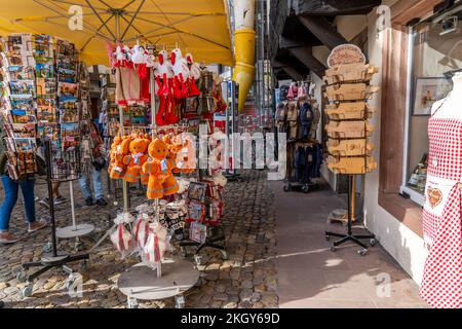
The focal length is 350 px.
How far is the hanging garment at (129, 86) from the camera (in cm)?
281.4
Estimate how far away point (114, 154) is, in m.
2.82
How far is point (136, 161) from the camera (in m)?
2.70
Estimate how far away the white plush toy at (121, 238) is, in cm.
288.5
